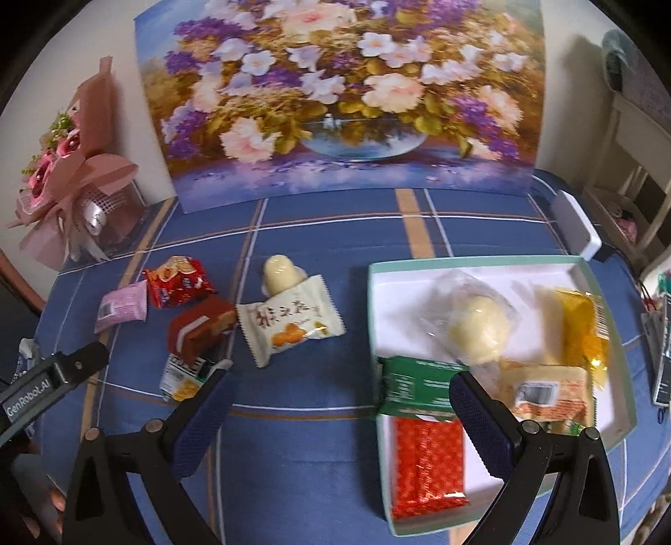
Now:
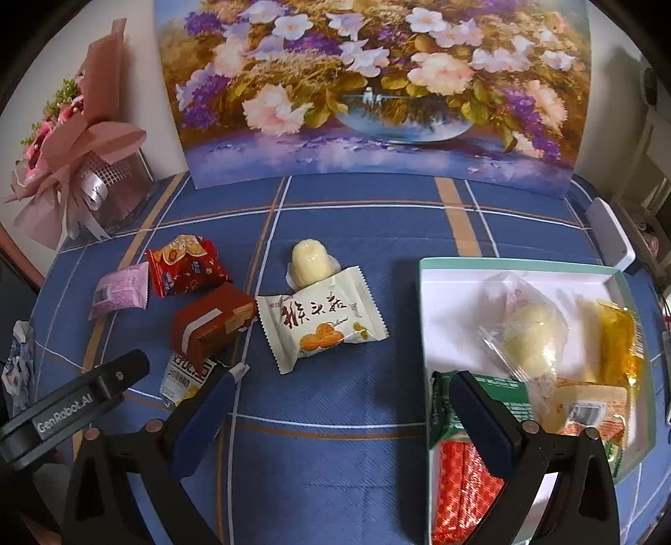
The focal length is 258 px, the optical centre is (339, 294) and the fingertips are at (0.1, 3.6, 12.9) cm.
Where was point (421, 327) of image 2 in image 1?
[370, 322]
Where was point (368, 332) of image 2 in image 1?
[328, 329]
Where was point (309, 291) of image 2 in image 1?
[279, 298]
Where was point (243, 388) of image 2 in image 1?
[228, 380]
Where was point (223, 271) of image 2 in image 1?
[210, 285]
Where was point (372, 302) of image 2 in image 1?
[331, 303]
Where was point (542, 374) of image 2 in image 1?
[485, 357]
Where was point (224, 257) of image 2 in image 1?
[210, 273]
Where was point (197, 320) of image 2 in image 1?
[188, 326]
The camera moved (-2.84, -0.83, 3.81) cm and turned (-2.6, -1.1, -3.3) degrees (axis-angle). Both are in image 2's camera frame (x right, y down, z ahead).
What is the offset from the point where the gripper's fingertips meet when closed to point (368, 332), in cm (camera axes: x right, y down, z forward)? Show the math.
Same point in image 1: (328, 329)
Lens distortion: small
Without the rotation = (328, 329) rotated by (2.6, 1.1, 3.3) degrees = (331, 317)
Parallax in x = 331 − 368 = -37 px
Pixels from centre = 331 − 339 = -8 px
Depth = (focal length × move right − pixels from centre × move ahead) ÷ parallax = (258 × (-2.84) − (-8) × 3.81) ÷ (-37) = (-732.72 − (-30.48)) ÷ (-37) = -702.24 ÷ (-37) = 19.0 cm
Right of the camera = (x − centre x) × depth ÷ focal length = (368 − 339) × 19.0 ÷ 258 = 2.1 cm
Down from the camera = (y − centre y) × depth ÷ focal length = (332 − 294) × 19.0 ÷ 258 = 2.8 cm
From the fingertips = (right, down, depth) − fingertips = (2.1, 2.8, 19.0) − (0.1, 3.6, 12.9) = (2.0, -0.8, 6.1) cm
Between the fingers? no
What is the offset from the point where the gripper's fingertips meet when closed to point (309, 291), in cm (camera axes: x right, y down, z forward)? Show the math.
Same point in image 1: (279, 298)
Lens distortion: small
Without the rotation = (279, 298) rotated by (2.6, 1.1, 3.3) degrees = (284, 283)
Parallax in x = 284 − 309 = -25 px
Pixels from centre = 284 − 339 = -55 px
Depth = (focal length × move right − pixels from centre × move ahead) ÷ parallax = (258 × (-2.84) − (-55) × 3.81) ÷ (-25) = (-732.72 − (-209.55)) ÷ (-25) = -523.17 ÷ (-25) = 20.9 cm
Right of the camera = (x − centre x) × depth ÷ focal length = (309 − 339) × 20.9 ÷ 258 = -2.4 cm
Down from the camera = (y − centre y) × depth ÷ focal length = (291 − 294) × 20.9 ÷ 258 = -0.2 cm
From the fingertips = (right, down, depth) − fingertips = (-2.4, -0.2, 20.9) − (0.1, 3.6, 12.9) = (-2.5, -3.8, 8.0) cm
Between the fingers? no
